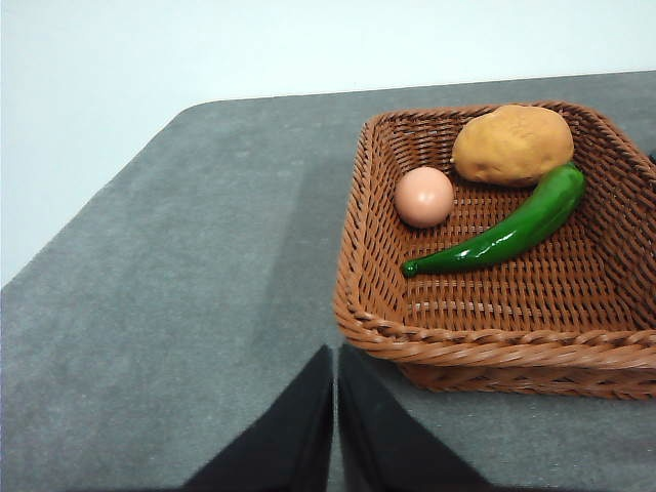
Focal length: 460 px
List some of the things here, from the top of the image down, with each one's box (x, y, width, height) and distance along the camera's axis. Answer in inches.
brown wicker basket: [334, 101, 322, 298], 10.8 in
green cucumber: [402, 162, 183, 116], 12.8 in
brown egg: [395, 166, 59, 63], 13.0 in

